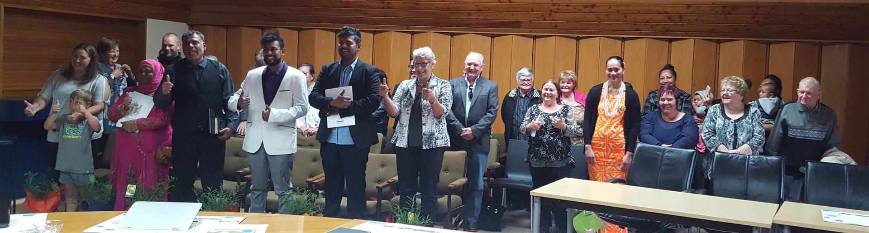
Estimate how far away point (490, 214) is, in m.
4.844
